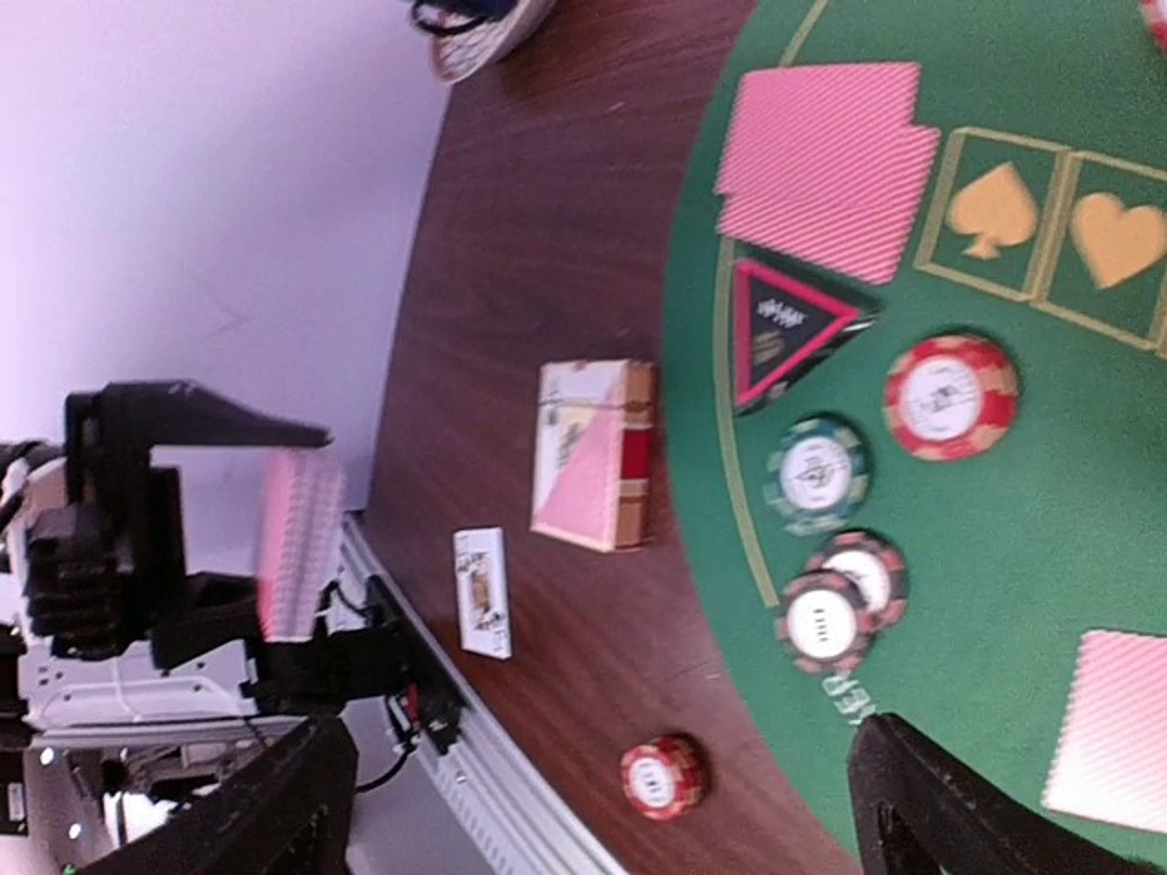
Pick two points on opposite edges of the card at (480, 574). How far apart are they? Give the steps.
True span ~ 9.0 cm
Endpoints: (477, 529), (487, 654)
Span in pixels = sqrt((487 - 477)**2 + (654 - 529)**2) = 125 px
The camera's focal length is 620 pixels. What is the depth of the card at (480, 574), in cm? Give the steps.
Depth = focal length * true span / span in pixels = 620 * 9.0 / 125 = 44.6 cm
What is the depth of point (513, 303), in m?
0.403
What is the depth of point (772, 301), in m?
0.230
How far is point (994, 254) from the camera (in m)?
0.170
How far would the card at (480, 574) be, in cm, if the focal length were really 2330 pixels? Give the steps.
Depth = focal length * true span / span in pixels = 2330 * 9.0 / 125 = 167.8 cm
